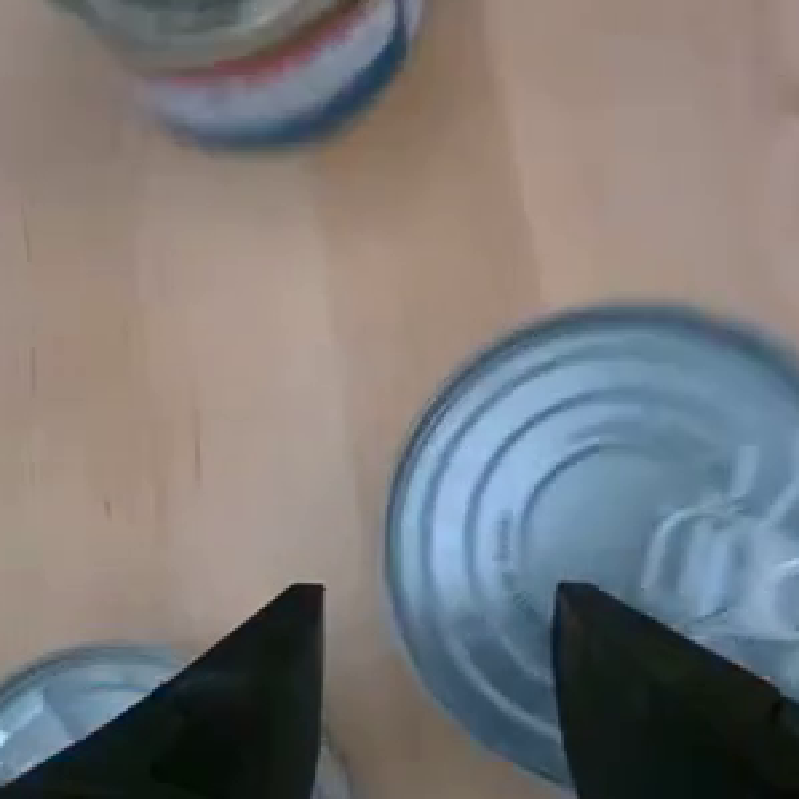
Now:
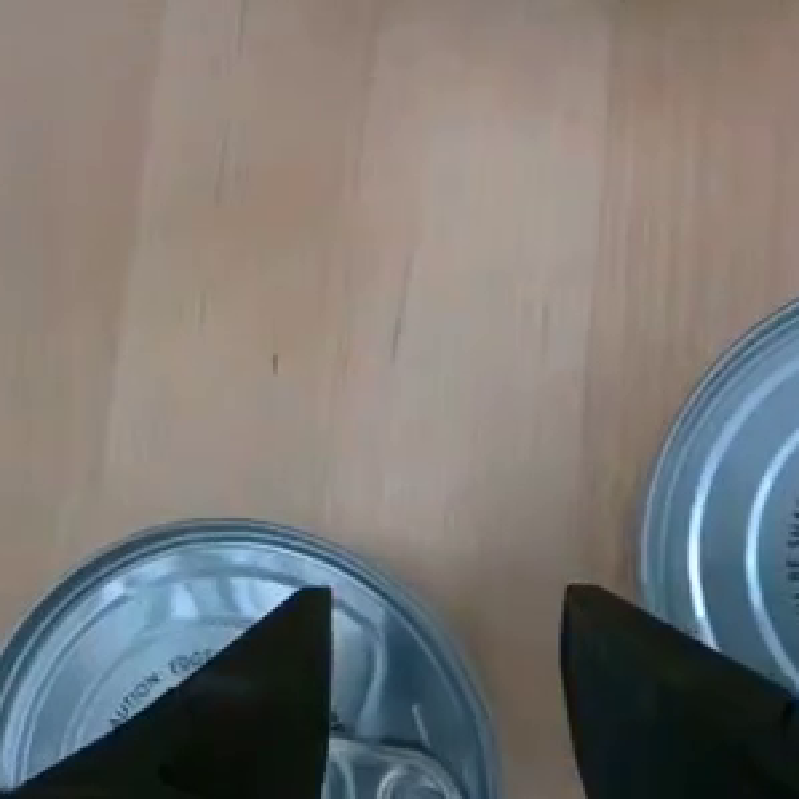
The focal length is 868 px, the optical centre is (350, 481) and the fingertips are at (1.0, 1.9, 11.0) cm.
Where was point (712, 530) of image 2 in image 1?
[444, 565]
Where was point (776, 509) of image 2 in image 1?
[486, 535]
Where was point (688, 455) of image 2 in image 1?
[415, 506]
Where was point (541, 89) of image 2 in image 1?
[269, 241]
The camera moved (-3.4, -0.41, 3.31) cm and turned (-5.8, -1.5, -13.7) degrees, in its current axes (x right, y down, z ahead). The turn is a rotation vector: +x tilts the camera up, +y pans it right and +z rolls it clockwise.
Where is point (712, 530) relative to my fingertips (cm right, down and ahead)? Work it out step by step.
Match in image 1: (444, 565)
Lens distortion: small
Without the rotation = (444, 565) rotated by (5.8, 1.5, 13.7) degrees = (454, 500)
Disparity in x = 454 − 712 = -258 px
Pixels from centre = 454 − 350 = 104 px
Depth = (focal length × move right − pixels from centre × move ahead) ÷ disparity = (868 × (-3.4) − 104 × 3.31) ÷ (-258) = (-2951.2 − 344.24) ÷ (-258) = -3295.44 ÷ (-258) = 12.8 cm
Right of the camera = (x − centre x) × depth ÷ focal length = (712 − 350) × 12.8 ÷ 868 = 5.3 cm
Down from the camera = (y − centre y) × depth ÷ focal length = (530 − 481) × 12.8 ÷ 868 = 0.7 cm
From the fingertips = (right, down, depth) − fingertips = (5.3, 0.7, 12.8) − (1.0, 1.9, 11.0) = (4.3, -1.2, 1.8) cm
Between the fingers? no
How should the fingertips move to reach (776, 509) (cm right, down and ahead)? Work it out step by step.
Match in image 1: (486, 535)
Lens distortion: small
Without the rotation = (486, 535) rotated by (5.8, 1.5, 13.7) degrees = (502, 481)
Disparity in x = 502 − 776 = -274 px
Pixels from centre = 502 − 350 = 152 px
Depth = (focal length × move right − pixels from centre × move ahead) ÷ disparity = (868 × (-3.4) − 152 × 3.31) ÷ (-274) = (-2951.2 − 503.12) ÷ (-274) = -3454.32 ÷ (-274) = 12.6 cm
Right of the camera = (x − centre x) × depth ÷ focal length = (776 − 350) × 12.6 ÷ 868 = 6.2 cm
Down from the camera = (y − centre y) × depth ÷ focal length = (509 − 481) × 12.6 ÷ 868 = 0.4 cm
From the fingertips = (right, down, depth) − fingertips = (6.2, 0.4, 12.6) − (1.0, 1.9, 11.0) = (5.2, -1.5, 1.6) cm
Between the fingers? no
